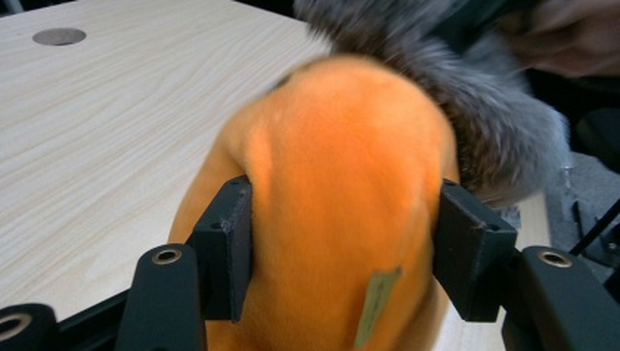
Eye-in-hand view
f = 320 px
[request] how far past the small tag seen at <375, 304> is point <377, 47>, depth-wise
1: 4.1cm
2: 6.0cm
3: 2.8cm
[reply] 1
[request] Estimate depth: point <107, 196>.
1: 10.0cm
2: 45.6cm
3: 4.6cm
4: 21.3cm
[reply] 4
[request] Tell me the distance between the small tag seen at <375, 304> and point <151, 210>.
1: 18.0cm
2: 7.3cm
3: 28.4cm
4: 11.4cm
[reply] 1
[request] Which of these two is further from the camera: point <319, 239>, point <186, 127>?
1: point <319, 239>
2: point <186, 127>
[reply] 2
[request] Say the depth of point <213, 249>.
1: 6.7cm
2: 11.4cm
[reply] 1
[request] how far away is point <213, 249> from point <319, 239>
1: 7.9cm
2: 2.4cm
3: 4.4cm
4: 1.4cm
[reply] 2
